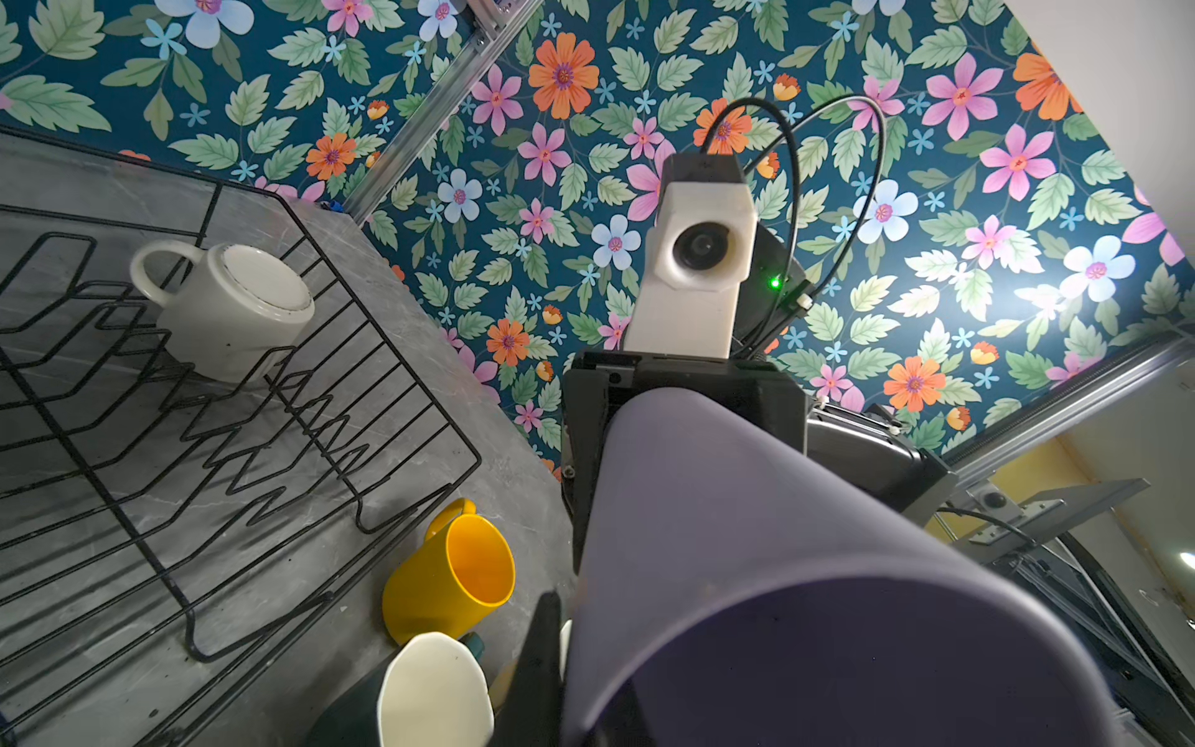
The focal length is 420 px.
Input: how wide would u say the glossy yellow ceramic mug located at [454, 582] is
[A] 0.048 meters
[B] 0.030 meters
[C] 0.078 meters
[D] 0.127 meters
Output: C
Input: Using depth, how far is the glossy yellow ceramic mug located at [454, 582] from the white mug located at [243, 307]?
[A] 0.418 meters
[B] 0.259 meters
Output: B
